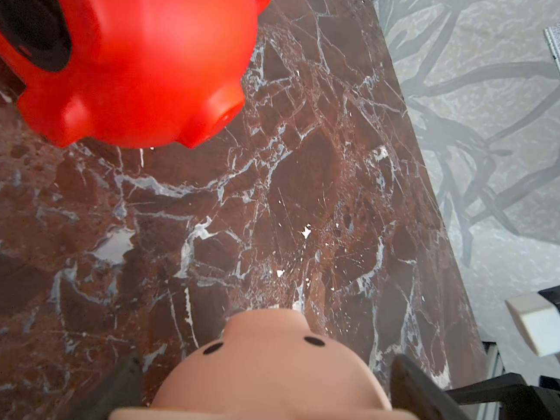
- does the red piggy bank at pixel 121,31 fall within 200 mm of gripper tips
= Yep.
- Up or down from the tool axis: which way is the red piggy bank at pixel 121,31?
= up
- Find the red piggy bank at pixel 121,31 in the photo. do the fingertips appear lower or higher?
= Lower.
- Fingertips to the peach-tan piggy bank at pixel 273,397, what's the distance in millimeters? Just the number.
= 17
